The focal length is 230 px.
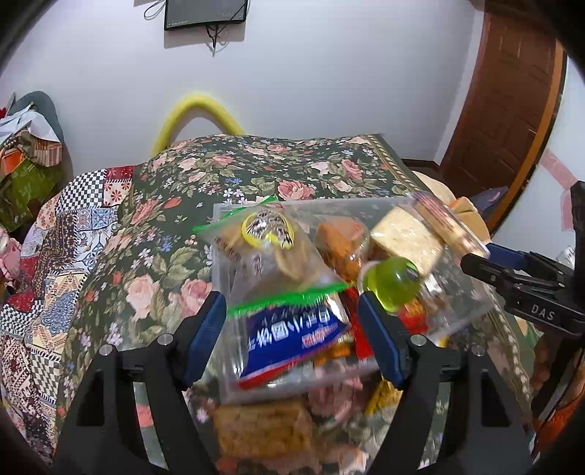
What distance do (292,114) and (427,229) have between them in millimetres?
1235

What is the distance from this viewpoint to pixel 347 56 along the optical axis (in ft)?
3.212

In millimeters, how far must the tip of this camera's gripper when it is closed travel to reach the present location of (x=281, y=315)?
31

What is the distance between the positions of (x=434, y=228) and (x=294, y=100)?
122.8cm

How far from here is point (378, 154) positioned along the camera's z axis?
1.578 feet

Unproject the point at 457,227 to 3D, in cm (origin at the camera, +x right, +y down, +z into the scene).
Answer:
(15.9, -0.8, 17.4)

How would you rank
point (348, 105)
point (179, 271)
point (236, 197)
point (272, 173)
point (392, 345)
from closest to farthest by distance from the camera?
1. point (392, 345)
2. point (179, 271)
3. point (236, 197)
4. point (272, 173)
5. point (348, 105)

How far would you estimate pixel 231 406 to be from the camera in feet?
0.433

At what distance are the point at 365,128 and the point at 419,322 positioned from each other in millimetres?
1551

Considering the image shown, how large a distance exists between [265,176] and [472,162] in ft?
6.586

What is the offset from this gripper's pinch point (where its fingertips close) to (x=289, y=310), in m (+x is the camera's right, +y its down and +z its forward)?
(-0.003, 0.017, 0.022)

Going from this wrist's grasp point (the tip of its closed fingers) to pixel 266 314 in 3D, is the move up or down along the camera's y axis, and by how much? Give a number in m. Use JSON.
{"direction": "down", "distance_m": 0.022}

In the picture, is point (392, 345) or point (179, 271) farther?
point (179, 271)

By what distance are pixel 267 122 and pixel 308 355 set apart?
51.17 inches

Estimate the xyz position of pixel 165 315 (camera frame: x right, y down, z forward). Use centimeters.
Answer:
(-12.4, 7.7, 18.4)

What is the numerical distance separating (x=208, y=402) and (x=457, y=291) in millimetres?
316

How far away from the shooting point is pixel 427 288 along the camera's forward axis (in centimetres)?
20.3

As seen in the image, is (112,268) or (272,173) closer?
(112,268)

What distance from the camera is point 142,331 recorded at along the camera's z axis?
169 millimetres

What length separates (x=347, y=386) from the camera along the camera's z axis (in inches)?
6.42

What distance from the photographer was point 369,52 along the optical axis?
96.9cm

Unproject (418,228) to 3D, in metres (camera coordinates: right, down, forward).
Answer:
(0.129, -0.008, 0.207)

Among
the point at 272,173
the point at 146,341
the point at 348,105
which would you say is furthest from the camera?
the point at 348,105

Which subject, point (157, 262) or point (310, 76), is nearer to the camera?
point (157, 262)

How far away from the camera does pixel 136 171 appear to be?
545 mm

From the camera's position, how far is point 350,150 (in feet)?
1.555

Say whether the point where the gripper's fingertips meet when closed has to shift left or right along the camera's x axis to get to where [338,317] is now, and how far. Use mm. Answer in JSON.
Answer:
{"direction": "right", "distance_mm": 34}
